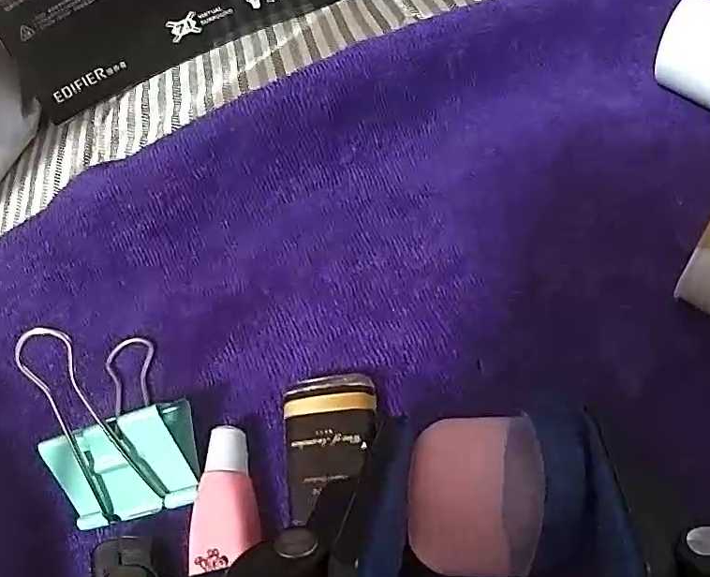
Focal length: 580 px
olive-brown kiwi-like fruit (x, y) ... Not in frame.
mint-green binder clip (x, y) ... column 124, row 461
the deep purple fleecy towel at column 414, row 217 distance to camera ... 16.4 cm.
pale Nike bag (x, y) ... Can't see any pale Nike bag.
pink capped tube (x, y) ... column 226, row 497
